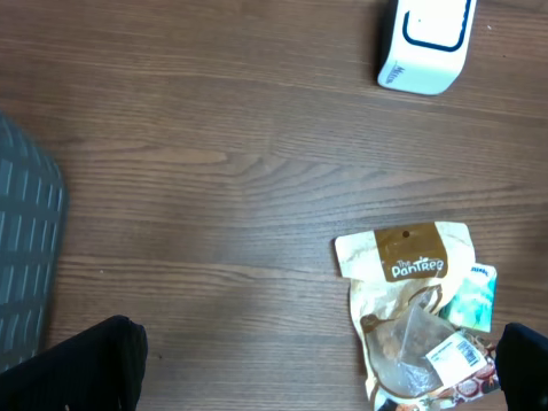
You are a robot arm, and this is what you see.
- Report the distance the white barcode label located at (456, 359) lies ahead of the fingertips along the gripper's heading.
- Looks like 193 millimeters.
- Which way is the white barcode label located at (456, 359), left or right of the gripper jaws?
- Right, I think.
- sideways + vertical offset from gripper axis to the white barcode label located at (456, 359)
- It's 139 millimeters right and 224 millimeters down in the gripper's frame.
